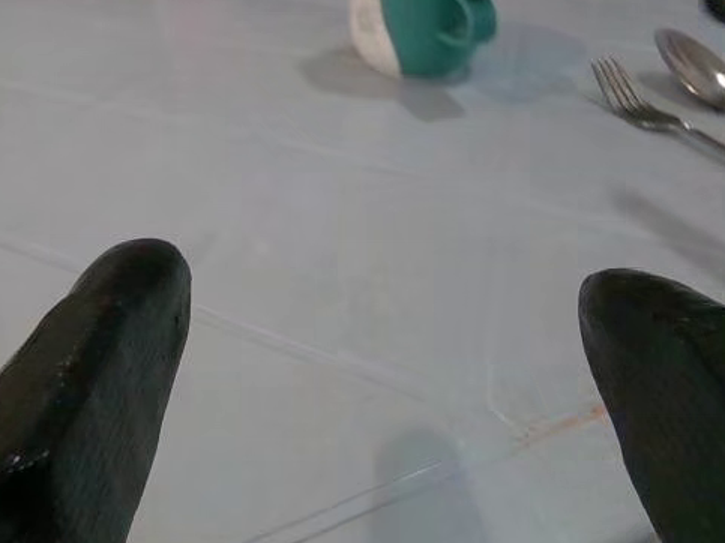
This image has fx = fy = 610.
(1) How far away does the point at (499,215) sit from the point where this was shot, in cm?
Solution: 24.4 centimetres
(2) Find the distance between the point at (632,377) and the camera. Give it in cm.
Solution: 8.6 centimetres
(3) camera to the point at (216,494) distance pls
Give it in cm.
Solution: 14.9 centimetres
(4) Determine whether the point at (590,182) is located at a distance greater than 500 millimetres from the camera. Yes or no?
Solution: no
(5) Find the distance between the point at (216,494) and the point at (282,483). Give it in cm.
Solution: 1.6 centimetres
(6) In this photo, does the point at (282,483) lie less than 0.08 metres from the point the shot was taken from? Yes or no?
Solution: no
